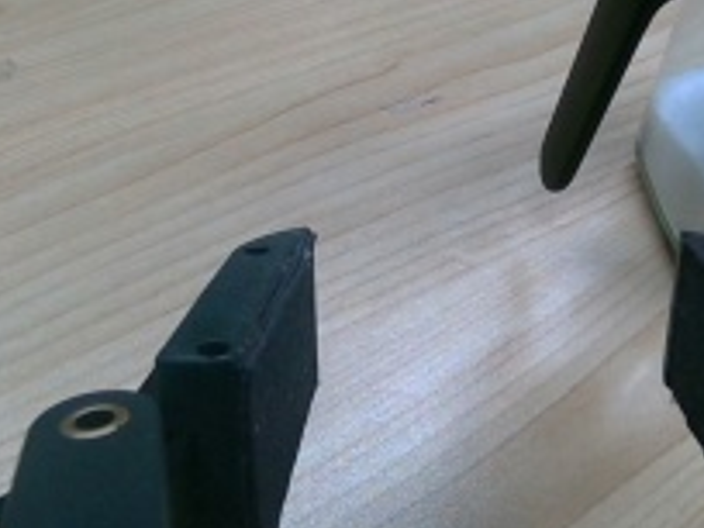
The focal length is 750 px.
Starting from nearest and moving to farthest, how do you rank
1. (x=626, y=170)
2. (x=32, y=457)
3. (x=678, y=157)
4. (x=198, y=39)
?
(x=32, y=457)
(x=678, y=157)
(x=626, y=170)
(x=198, y=39)

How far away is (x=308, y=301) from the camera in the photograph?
3.79 inches

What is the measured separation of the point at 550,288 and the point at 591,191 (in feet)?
0.128

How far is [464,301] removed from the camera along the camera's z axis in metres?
0.169

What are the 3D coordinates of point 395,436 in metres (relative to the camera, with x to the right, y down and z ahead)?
(0.009, 0.033, 0.146)

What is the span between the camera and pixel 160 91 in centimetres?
22.1

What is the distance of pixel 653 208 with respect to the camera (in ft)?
0.620

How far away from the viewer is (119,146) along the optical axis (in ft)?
0.669

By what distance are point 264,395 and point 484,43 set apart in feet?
0.653

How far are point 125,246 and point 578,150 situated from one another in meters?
0.106

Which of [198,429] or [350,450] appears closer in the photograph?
[198,429]

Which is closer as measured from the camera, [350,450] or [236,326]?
[236,326]

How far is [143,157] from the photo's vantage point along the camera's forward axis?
20.1 cm

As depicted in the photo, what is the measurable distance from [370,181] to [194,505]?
0.131 metres

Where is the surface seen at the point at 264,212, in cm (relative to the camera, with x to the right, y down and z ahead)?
(-2.1, -1.3, 18.8)

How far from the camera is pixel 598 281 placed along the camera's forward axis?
0.174 m

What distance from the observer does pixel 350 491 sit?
13.8 cm

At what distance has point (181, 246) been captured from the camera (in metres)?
0.180

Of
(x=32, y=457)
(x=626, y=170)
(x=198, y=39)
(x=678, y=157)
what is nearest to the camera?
(x=32, y=457)

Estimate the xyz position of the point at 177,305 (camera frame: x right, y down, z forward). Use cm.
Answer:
(-3.7, 0.9, 16.8)

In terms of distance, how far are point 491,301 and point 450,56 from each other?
0.103 metres

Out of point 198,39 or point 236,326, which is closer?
point 236,326

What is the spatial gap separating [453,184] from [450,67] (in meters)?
0.056
